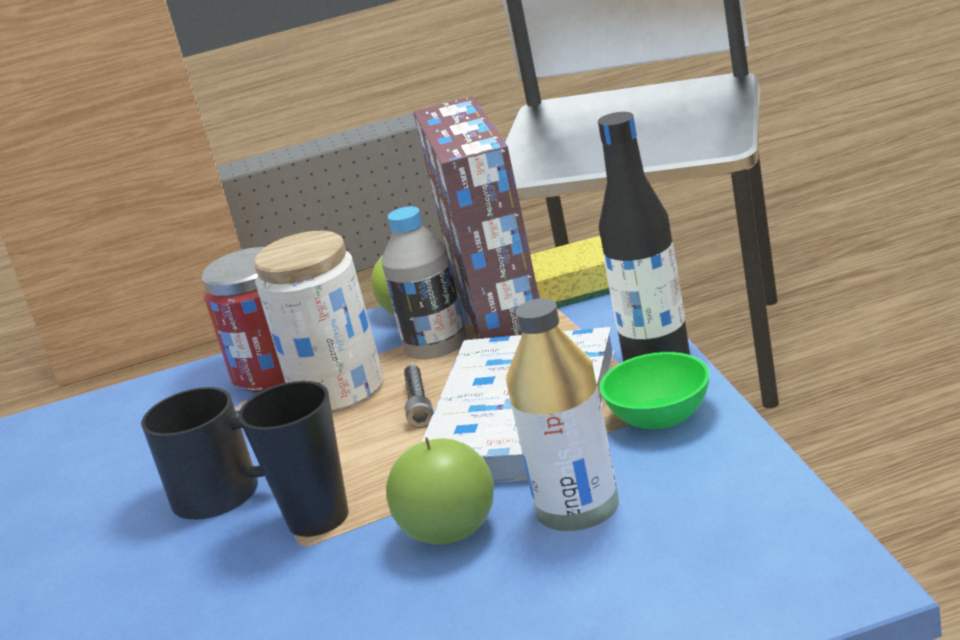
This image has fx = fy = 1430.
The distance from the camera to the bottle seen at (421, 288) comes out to 1.33 m.
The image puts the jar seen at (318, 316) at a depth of 1.26 m.
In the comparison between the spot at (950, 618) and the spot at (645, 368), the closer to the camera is the spot at (645, 368).
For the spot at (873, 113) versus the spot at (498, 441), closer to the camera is the spot at (498, 441).
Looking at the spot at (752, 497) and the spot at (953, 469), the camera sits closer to the spot at (752, 497).
